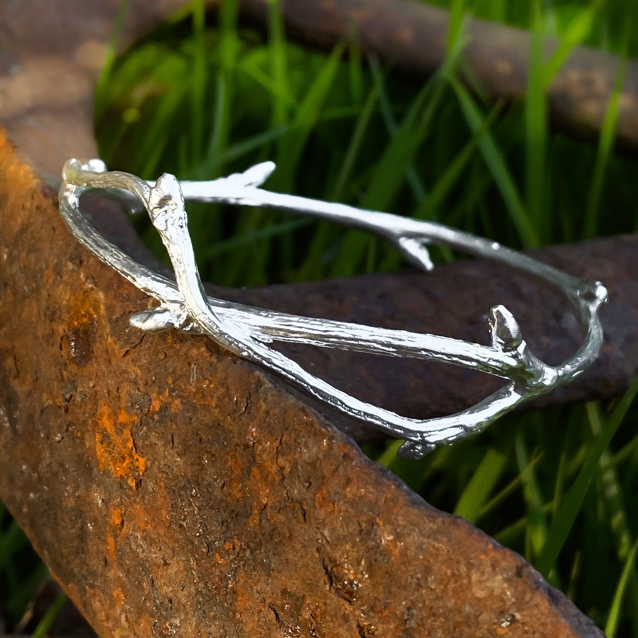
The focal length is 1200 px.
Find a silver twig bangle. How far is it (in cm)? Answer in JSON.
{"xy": [323, 332], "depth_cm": 13.6}
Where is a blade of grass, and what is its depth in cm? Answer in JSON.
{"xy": [604, 153], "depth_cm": 21.4}
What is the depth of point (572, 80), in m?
0.221
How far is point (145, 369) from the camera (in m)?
0.129
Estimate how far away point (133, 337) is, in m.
0.131
